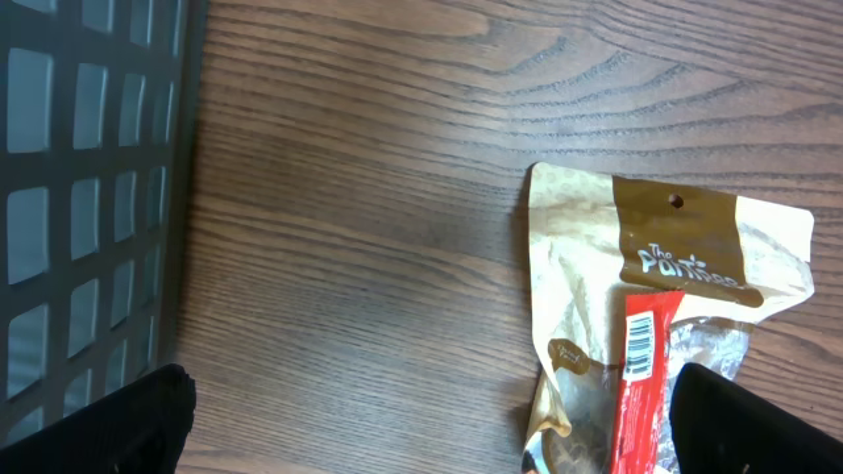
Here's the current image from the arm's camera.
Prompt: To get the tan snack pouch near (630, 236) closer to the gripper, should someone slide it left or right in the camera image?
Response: Left.

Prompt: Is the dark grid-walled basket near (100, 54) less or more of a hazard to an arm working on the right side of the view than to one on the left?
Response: Less.

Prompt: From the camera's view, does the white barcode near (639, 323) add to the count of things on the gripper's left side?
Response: No.

